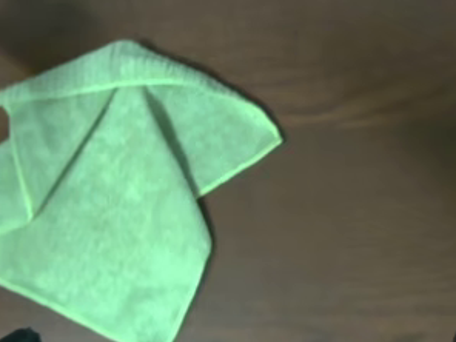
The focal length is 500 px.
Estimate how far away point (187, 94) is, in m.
0.460
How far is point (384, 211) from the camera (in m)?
0.427
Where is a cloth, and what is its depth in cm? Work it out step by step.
Pixel: (68, 217)
Edges: (26, 294), (155, 54)
Size in the image = √((155 - 26)² + (294 - 54)²) = 272 px
True size ≈ 23.5 cm
Distance from the camera = focal length × true size / size in the image = 500 × 23.5 / 272 = 43.2 cm
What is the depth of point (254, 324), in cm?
40.7
